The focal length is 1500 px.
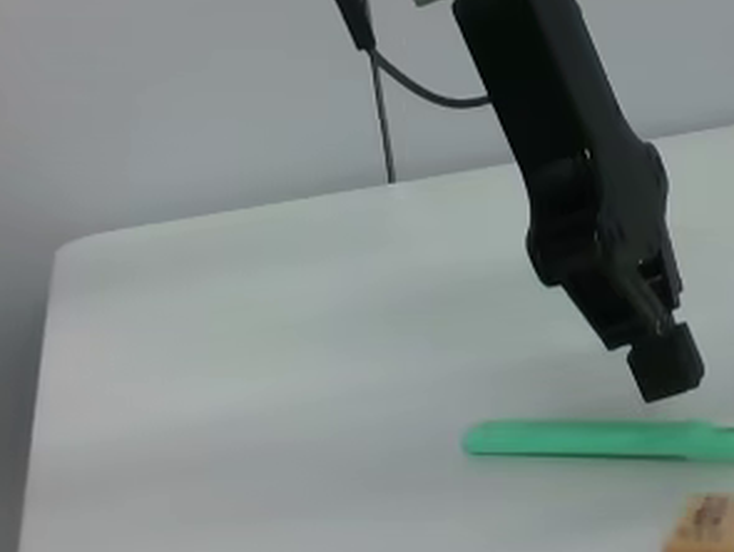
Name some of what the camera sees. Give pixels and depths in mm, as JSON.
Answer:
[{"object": "knife", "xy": [638, 441], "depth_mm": 511}]

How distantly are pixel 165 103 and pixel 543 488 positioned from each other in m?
0.446

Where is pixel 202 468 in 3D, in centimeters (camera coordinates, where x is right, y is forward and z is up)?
(-5.9, 56.0, -7.0)

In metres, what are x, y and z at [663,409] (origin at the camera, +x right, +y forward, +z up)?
(0.109, 0.552, -0.050)

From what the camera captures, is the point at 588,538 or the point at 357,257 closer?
the point at 588,538

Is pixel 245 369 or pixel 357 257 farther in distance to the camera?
pixel 357 257

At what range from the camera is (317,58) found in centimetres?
88.5

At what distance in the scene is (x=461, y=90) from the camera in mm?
906

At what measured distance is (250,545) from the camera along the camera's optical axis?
49.8 centimetres

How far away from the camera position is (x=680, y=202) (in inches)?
31.22

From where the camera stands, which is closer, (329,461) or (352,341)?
(329,461)

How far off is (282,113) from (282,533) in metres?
0.429

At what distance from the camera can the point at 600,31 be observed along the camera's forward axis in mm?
905

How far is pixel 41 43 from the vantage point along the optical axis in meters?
0.857

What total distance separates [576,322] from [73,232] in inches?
14.02

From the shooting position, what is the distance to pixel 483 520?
0.490 m

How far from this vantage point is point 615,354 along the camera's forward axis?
1.994 feet

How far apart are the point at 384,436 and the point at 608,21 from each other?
0.426 m
